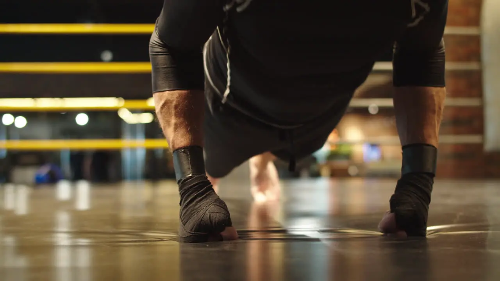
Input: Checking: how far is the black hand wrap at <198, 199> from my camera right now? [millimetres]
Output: 1345 mm.
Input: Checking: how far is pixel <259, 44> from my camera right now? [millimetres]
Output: 1364 mm.
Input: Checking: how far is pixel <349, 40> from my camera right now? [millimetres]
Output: 1341 mm.
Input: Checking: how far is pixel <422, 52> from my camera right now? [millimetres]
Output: 1453 mm.
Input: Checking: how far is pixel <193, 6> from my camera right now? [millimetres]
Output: 1314 mm.
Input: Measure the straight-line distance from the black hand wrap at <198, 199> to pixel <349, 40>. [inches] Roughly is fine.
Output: 15 in.
